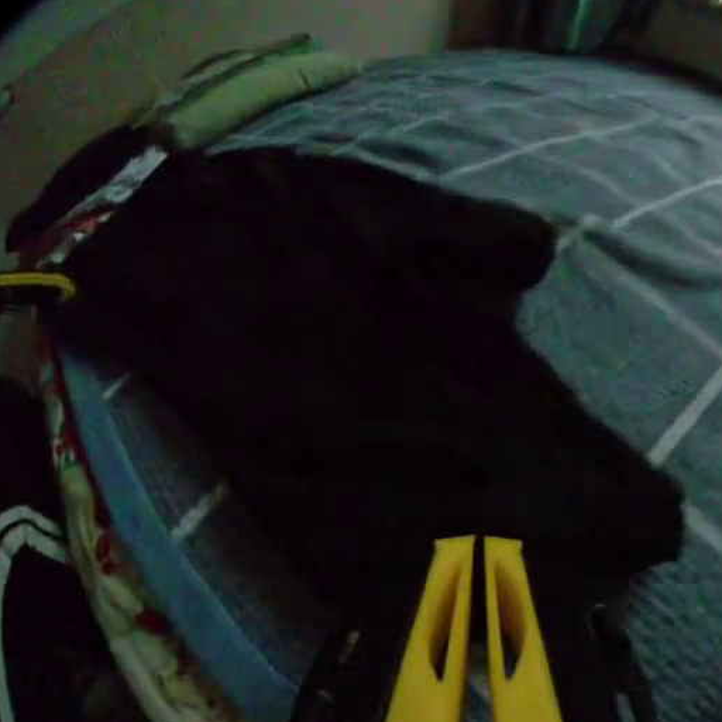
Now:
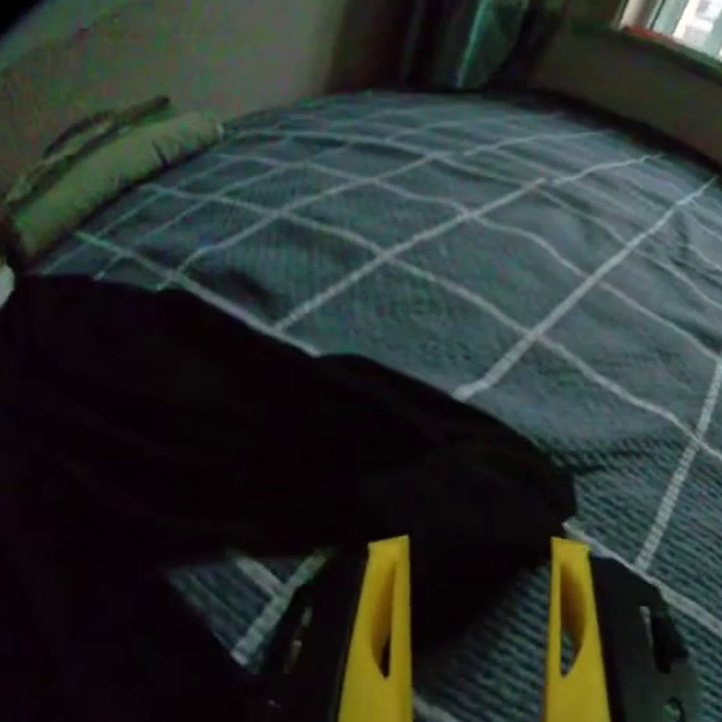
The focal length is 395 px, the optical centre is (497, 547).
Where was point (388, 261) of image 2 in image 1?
[528, 151]
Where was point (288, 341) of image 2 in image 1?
[453, 189]
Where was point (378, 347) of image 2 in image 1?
[525, 195]
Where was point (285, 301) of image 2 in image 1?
[447, 164]
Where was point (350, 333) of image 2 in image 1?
[502, 188]
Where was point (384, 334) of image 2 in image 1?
[529, 189]
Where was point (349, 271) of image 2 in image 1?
[498, 153]
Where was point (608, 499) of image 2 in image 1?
[709, 309]
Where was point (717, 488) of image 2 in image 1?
out of view
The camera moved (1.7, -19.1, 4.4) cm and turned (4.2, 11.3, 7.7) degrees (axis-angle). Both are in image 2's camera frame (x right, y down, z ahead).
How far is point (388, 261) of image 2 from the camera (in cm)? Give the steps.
In image 1: (528, 151)
Lens distortion: too large to triangulate
Depth ≈ 37.2 cm
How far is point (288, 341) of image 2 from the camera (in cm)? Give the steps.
In image 1: (453, 189)
Lens distortion: too large to triangulate
Depth ≈ 30.7 cm
